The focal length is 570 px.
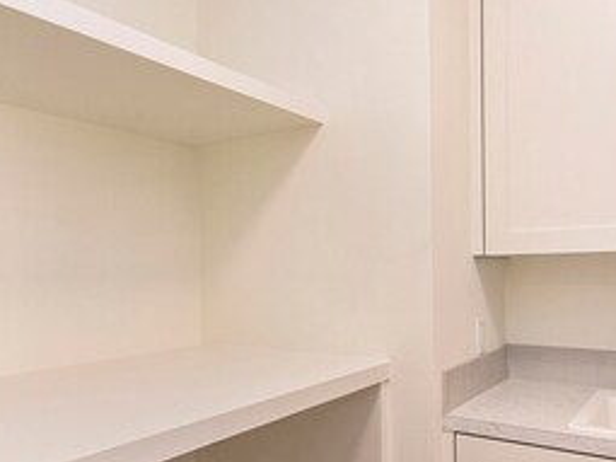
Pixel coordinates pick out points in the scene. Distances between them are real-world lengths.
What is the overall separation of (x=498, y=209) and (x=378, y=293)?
1.44 ft

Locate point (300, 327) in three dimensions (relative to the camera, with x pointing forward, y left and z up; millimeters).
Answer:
(1605, 13, -282)

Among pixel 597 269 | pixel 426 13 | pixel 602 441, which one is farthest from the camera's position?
pixel 597 269

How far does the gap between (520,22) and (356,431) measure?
1200mm

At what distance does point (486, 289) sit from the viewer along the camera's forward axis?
67.0 inches

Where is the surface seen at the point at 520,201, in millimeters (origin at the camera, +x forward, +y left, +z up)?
(1553, -596, 74)

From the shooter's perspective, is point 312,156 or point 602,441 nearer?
point 602,441

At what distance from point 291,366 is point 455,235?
559 mm

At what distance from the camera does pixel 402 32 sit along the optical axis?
145cm

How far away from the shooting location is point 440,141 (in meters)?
1.44

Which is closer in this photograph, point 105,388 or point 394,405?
point 105,388

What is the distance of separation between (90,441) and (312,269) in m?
0.87

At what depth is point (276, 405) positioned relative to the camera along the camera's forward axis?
106 centimetres

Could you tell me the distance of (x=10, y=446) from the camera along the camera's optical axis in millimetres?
798

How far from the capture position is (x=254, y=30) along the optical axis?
177cm

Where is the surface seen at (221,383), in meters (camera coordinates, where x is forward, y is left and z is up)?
(1.20, 0.18, -0.33)

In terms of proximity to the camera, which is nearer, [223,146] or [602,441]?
[602,441]

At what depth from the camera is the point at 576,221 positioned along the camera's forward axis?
4.84 ft

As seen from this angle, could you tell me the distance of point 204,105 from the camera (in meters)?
1.41

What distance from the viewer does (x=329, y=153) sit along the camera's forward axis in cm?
157

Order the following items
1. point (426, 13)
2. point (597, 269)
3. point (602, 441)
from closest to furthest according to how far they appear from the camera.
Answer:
point (602, 441)
point (426, 13)
point (597, 269)

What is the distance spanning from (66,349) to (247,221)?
2.03ft

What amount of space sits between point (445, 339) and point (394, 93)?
0.64 m
